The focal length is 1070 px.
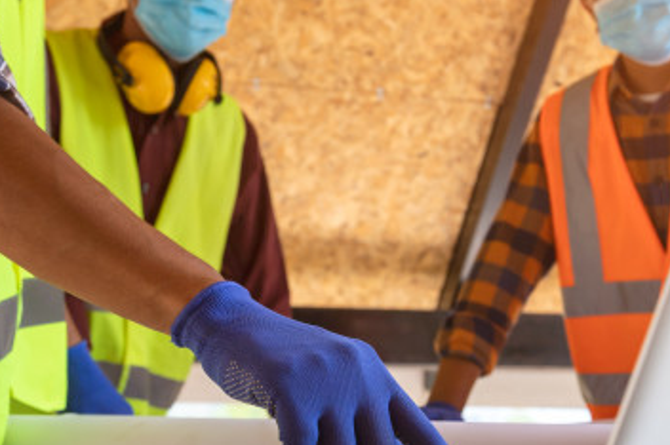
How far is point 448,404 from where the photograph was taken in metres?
2.46

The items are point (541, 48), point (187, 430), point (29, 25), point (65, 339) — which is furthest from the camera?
point (541, 48)

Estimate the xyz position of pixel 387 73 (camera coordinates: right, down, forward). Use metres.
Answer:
(0.20, -0.58, 4.16)

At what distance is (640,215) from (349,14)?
5.63 feet

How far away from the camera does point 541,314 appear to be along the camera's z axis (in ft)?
15.8

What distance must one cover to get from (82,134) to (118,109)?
0.15 meters

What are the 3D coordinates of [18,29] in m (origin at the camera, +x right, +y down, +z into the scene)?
(-0.41, -0.25, 1.40)

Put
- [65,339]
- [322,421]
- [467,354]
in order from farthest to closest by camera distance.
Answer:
[467,354] > [65,339] > [322,421]

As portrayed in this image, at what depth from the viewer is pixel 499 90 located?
421 centimetres

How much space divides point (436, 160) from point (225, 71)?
3.13 feet

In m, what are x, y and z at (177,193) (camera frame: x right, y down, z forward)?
(-0.41, -0.08, 2.81)

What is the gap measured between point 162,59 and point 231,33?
3.83ft

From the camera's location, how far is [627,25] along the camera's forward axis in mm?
2755

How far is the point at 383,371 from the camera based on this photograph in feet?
2.84

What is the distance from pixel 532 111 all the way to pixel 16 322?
10.1 feet

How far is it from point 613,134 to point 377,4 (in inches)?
58.7

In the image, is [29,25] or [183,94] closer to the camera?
[29,25]

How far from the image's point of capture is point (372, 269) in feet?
15.9

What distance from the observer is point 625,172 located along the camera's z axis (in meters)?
2.65

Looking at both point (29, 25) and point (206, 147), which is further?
point (206, 147)

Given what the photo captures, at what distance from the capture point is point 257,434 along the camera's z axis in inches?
45.6

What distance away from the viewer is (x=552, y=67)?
414 centimetres

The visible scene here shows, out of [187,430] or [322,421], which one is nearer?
[322,421]
